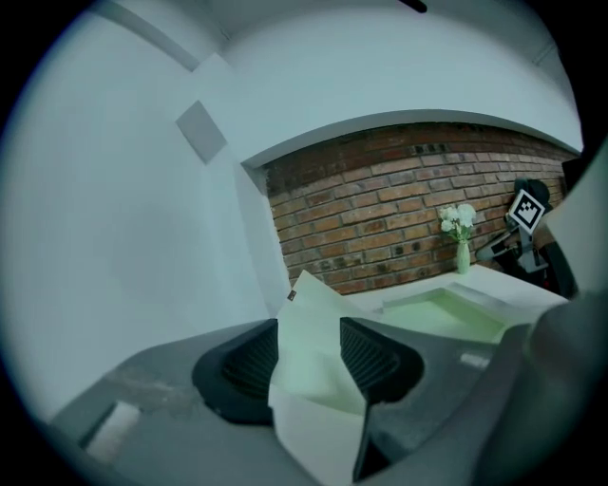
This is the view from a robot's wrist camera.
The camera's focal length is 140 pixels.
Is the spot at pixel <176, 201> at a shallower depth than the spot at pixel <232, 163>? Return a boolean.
True
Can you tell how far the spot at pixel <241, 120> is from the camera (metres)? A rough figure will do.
Approx. 0.44 m
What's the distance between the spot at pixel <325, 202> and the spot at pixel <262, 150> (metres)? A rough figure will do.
Approx. 0.32 m
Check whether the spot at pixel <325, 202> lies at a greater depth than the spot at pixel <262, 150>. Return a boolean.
True
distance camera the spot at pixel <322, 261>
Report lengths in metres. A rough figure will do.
Approx. 0.62 m
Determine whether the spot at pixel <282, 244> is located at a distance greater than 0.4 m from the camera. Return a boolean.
True
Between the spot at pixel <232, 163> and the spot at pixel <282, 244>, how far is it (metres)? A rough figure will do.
Approx. 0.39 m
